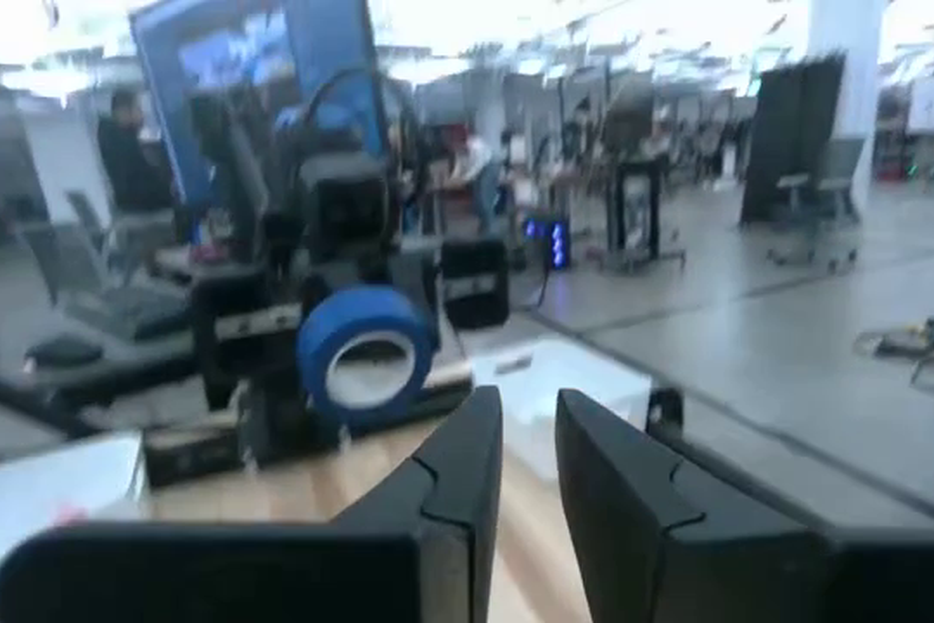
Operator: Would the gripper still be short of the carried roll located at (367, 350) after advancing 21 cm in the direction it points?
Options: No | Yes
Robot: No
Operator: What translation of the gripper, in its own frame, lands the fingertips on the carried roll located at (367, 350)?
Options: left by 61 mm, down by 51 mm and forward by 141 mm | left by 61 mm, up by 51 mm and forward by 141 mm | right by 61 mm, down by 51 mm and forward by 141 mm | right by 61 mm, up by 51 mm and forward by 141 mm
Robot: left by 61 mm, down by 51 mm and forward by 141 mm
